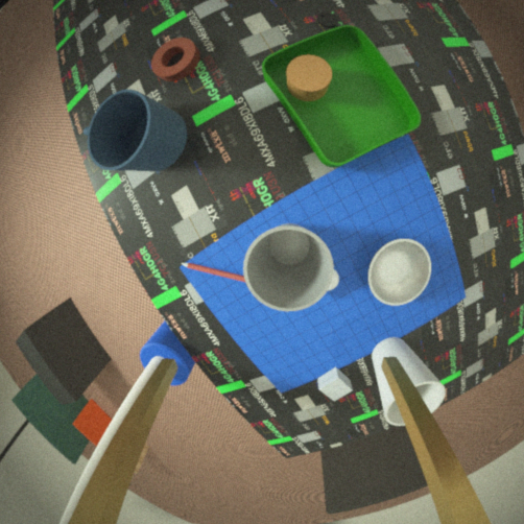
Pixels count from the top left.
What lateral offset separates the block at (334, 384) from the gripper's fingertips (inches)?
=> 2.9 inches to the right.
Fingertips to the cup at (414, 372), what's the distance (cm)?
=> 23.5 centimetres.
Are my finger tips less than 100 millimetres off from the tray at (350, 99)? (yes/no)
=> No.
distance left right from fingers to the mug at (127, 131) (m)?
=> 0.194 metres to the left.
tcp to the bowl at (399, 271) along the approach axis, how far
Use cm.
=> 20.7 centimetres.
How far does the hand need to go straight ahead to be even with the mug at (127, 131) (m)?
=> 0.208 metres.
